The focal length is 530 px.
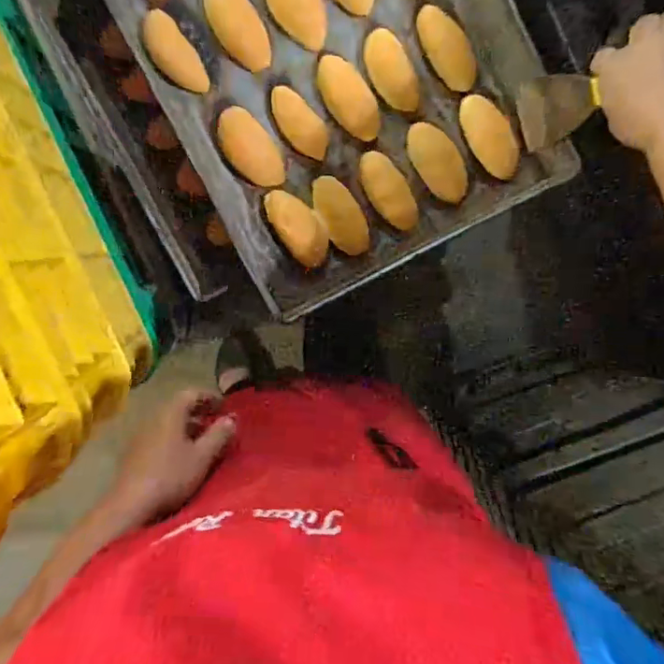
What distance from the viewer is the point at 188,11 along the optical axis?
1.777 ft

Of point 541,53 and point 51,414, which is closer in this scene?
point 51,414

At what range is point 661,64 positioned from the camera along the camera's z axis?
1.236ft

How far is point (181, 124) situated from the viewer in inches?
21.75

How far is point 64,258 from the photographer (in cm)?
48.3

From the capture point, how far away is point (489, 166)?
0.591 meters

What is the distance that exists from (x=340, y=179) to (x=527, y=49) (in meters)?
0.237

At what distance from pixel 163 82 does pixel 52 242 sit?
20.8 centimetres

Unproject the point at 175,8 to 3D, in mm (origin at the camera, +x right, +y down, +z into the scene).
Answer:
(-166, -343, 540)

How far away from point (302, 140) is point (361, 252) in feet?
0.456

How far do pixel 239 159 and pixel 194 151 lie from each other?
1.97 inches

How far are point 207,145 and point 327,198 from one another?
143mm

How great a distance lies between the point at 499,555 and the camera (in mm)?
237

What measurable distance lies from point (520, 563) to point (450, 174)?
1.510 feet

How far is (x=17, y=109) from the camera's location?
20.05 inches

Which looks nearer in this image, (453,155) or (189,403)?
(189,403)

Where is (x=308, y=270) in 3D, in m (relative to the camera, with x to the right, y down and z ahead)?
(-0.028, -0.071, 0.597)

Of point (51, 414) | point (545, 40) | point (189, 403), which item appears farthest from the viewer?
point (545, 40)

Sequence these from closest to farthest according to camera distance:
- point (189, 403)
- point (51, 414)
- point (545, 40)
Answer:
point (51, 414)
point (189, 403)
point (545, 40)

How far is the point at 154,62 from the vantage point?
0.535 meters

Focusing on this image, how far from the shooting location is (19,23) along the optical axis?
2.127 ft

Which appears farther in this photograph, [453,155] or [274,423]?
[453,155]

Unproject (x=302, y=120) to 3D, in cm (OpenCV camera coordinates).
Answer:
(-3.3, -23.3, 56.8)
